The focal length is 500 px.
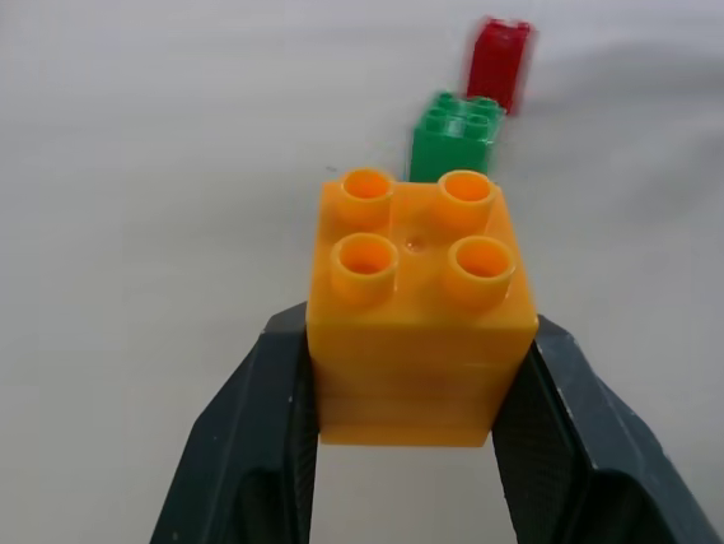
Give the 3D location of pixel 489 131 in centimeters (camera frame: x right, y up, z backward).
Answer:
(5.5, 6.1, -22.0)

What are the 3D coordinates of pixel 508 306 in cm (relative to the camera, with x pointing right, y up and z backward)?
(2.1, -0.5, -7.1)

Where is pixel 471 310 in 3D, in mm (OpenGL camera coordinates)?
(15, -5, -70)

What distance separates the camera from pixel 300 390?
0.228ft

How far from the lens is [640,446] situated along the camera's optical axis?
0.061 meters

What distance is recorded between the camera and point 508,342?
71mm

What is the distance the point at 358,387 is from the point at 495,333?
2.3 cm

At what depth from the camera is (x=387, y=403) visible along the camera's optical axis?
8.1 cm

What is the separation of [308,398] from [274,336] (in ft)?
0.035

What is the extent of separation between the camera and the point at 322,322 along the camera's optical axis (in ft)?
0.230

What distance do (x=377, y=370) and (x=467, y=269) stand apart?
0.80 inches

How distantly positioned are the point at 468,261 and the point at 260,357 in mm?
34

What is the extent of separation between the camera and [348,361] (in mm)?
74

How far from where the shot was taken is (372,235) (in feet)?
0.242

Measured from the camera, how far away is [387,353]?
73 mm

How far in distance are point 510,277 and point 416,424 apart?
0.104 ft

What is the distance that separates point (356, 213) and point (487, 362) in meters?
0.031

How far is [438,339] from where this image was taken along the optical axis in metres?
0.071
